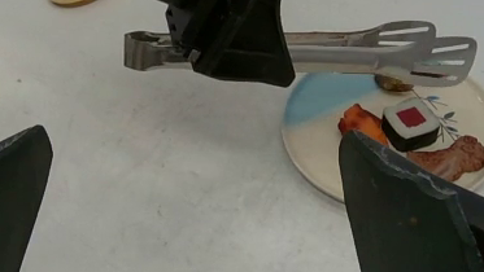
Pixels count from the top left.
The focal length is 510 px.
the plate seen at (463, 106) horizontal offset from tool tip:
right by 0.254 m
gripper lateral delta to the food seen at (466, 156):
right by 0.232 m
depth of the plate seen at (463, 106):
0.505 m
